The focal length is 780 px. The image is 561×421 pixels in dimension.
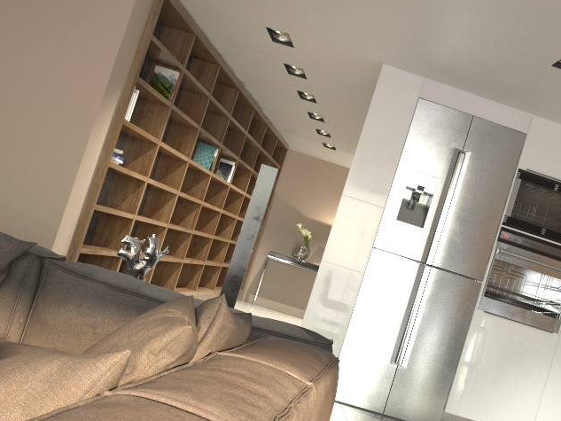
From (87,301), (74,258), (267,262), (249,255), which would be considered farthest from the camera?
(267,262)

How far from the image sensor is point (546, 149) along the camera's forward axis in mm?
5782

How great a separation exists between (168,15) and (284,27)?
102cm

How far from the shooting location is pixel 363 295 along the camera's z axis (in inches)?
226

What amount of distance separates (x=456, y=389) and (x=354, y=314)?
95cm

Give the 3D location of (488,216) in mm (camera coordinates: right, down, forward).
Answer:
(1572, 46, 5762)

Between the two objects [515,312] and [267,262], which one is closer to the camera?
[515,312]

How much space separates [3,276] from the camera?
2743 millimetres

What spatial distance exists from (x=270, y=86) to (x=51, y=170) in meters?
3.22

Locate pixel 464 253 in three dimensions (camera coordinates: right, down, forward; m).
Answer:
(1.38, 0.33, 5.74)

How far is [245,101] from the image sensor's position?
8970 millimetres

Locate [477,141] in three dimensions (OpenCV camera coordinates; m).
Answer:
(1.48, -0.52, 5.78)

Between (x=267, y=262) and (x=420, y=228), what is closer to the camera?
(x=420, y=228)

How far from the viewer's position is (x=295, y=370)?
6.45 feet

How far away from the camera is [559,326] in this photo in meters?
5.72

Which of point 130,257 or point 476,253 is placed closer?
point 130,257

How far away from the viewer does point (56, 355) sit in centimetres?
144

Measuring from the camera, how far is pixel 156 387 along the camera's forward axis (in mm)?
1337

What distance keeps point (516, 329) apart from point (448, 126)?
5.30 ft

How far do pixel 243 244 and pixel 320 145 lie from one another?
25.8 feet

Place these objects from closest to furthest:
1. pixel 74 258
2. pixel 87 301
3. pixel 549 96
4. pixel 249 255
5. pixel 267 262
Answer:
1. pixel 87 301
2. pixel 249 255
3. pixel 549 96
4. pixel 74 258
5. pixel 267 262

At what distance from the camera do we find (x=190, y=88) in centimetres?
729

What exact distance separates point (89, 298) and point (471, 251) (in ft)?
12.0
